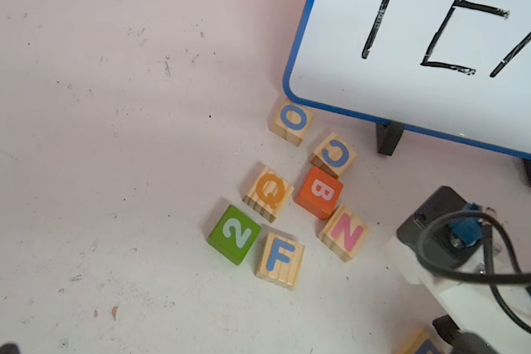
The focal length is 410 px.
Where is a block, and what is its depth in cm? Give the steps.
Pixel: (232, 238)
Edge pixels: (221, 253), (248, 216)
Size in the image = √((248 − 221)² + (253 − 216)²) = 46 px
Real size ≈ 3.3 cm
Distance = focal length × real size / size in the image = 410 × 3.3 / 46 = 29.4 cm
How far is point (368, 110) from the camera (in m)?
0.362
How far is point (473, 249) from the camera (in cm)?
21.6
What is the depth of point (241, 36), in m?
0.410
